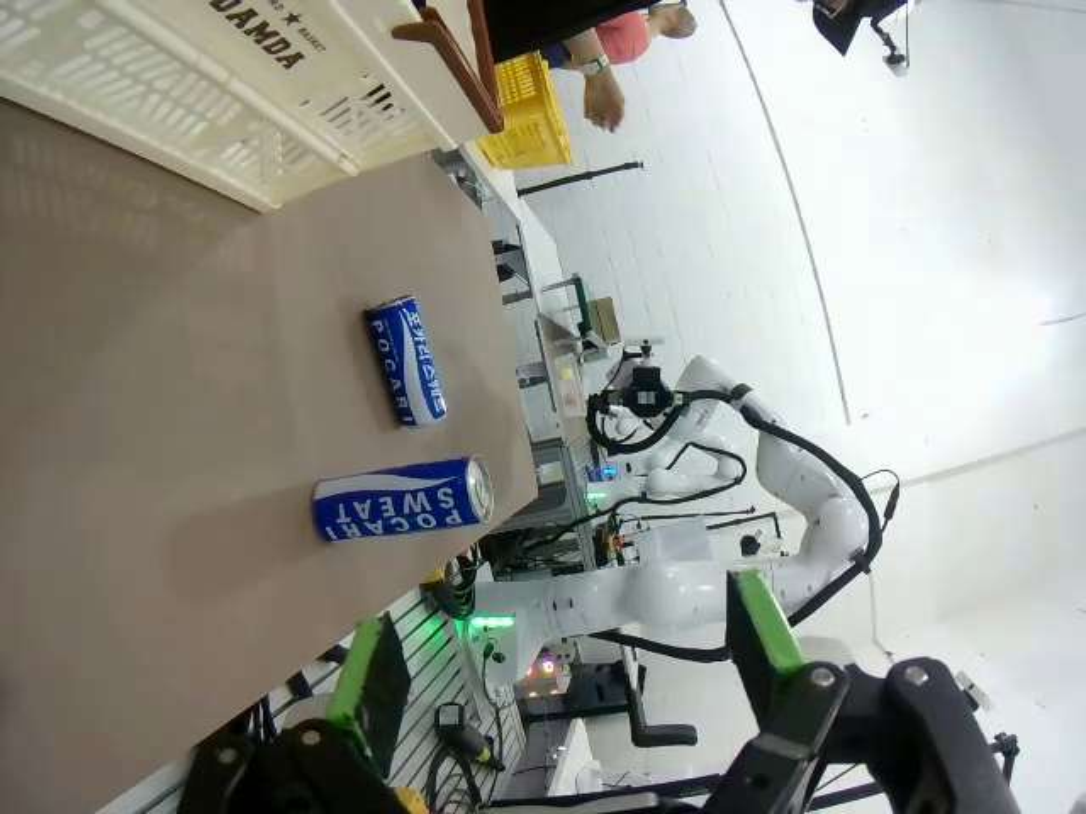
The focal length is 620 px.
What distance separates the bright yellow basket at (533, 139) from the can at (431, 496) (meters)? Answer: A straight line from the bright yellow basket at (533, 139) to the can at (431, 496) would be 1.115 m long.
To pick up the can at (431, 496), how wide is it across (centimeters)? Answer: The span of the can at (431, 496) from edge to edge is 4.9 cm.
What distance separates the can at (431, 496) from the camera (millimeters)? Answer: The can at (431, 496) sits 430 mm from the camera.
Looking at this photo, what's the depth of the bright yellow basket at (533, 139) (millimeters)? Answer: In this image, the depth of the bright yellow basket at (533, 139) is roughly 1307 mm.
